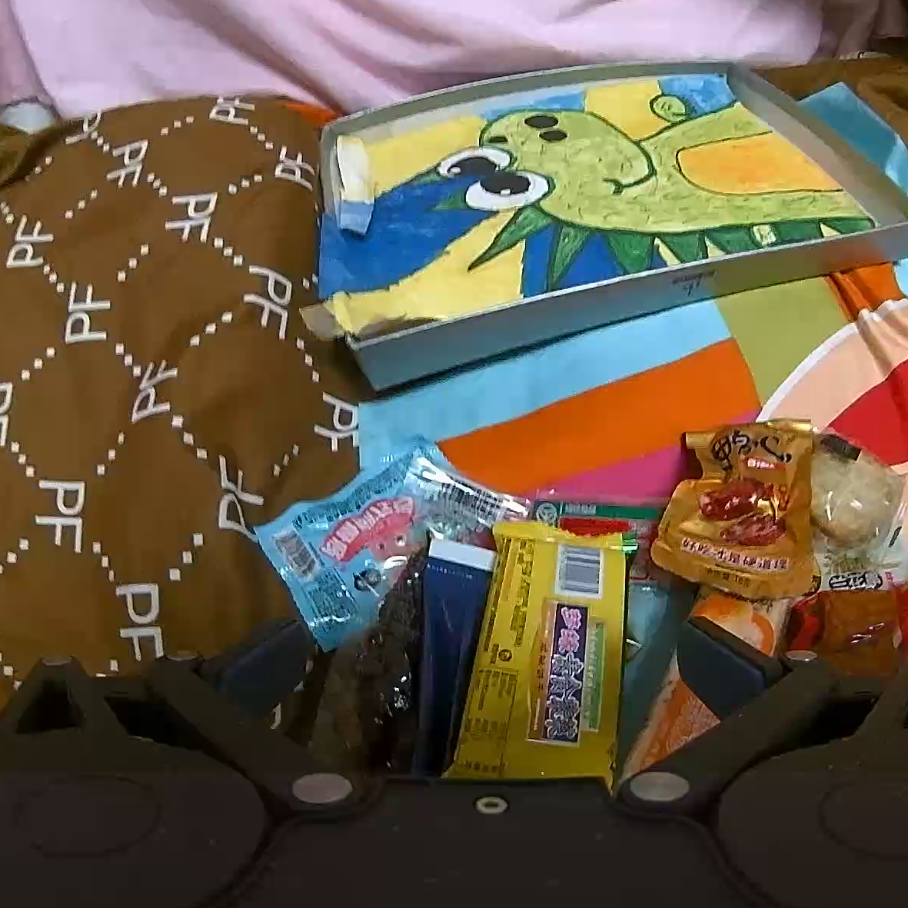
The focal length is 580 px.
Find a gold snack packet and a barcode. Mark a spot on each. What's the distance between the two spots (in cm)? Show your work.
Gold snack packet: at (547, 670), depth ≈ 18.4 cm
Barcode: at (581, 566), depth ≈ 21.2 cm
Gap across the image ≈ 3.5 cm
Depth gap = 21.2 - 18.4 = 2.8 cm
Straight-line distance = √(gap across the image² + depth gap²) = √(3.5² + 2.8²) = 4.5 cm
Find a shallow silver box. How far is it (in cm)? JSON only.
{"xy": [406, 354], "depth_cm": 25.9}
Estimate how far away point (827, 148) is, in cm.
31.1
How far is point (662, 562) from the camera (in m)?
0.203
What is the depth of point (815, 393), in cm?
25.6
